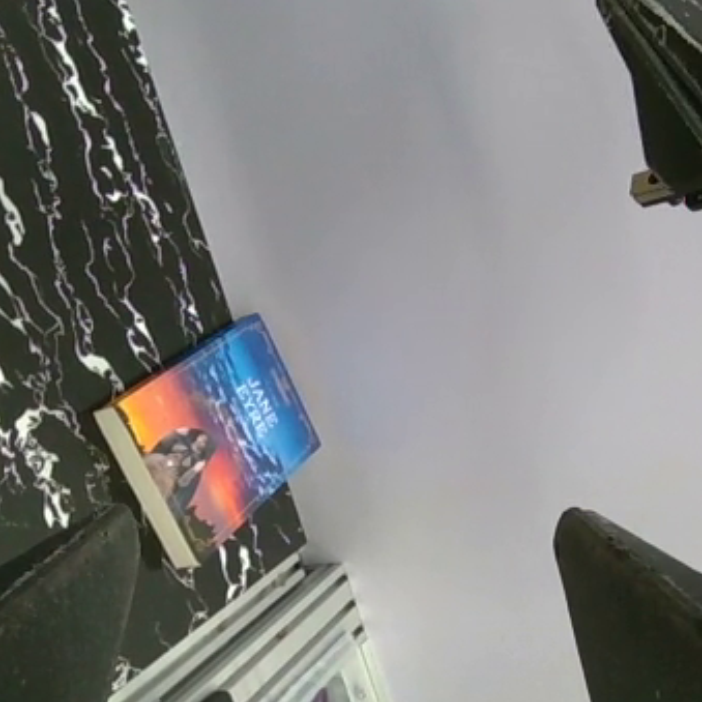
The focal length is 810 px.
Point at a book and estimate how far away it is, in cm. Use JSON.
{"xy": [206, 437], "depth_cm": 68.1}
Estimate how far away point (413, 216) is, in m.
0.699
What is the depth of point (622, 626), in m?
0.114
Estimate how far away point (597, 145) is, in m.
0.617
